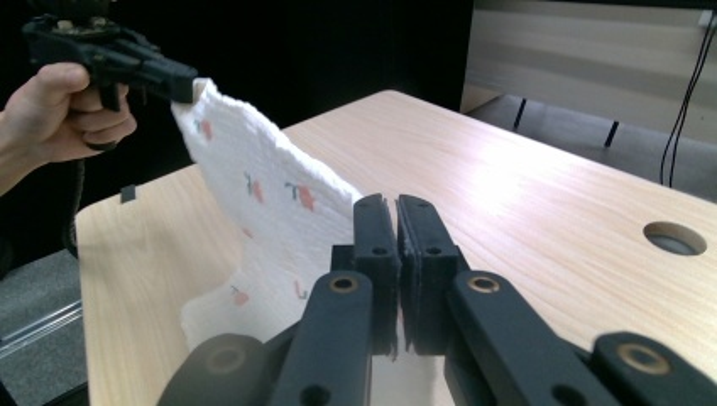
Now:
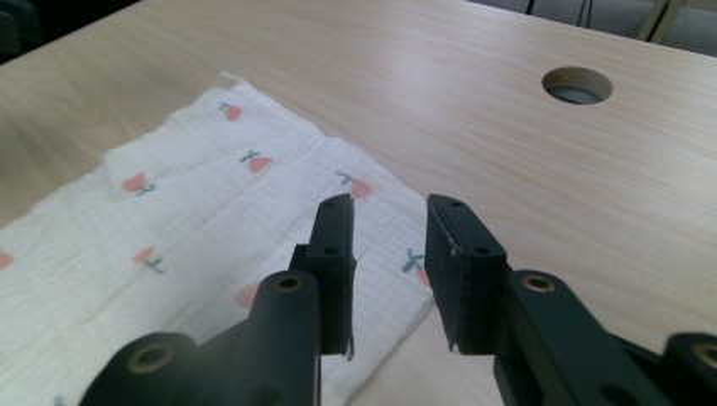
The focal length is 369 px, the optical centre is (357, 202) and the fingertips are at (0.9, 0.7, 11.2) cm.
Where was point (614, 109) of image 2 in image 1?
[710, 263]
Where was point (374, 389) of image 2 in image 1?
out of view
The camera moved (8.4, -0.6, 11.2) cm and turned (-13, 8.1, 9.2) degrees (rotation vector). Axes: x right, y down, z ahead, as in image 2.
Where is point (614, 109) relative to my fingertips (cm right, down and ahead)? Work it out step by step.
Match in image 1: (710, 263)
Lens distortion: small, but the point shifts too little to triangulate reliably
Estimated depth ≈ 26.3 cm
Right of the camera ≈ 18.5 cm
Down from the camera ≈ -6.7 cm
Offset = (right, down, depth) − fingertips = (18.5, -6.7, 26.3) − (0.9, 0.7, 11.2) = (17.6, -7.4, 15.1) cm
Between the fingers? no
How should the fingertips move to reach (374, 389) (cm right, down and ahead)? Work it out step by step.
Match in image 1: out of view, so can't triangulate
Estimated depth ≈ 16.9 cm
Right of the camera = (x − centre x) × depth / focal length = (374 − 357) × 16.9 / 369 = 0.8 cm
Down from the camera = (y − centre y) × depth / focal length = (389 − 202) × 16.9 / 369 = 8.6 cm
Offset = (right, down, depth) − fingertips = (0.8, 8.6, 16.9) − (0.9, 0.7, 11.2) = (-0.1, 7.9, 5.7) cm
Between the fingers? no
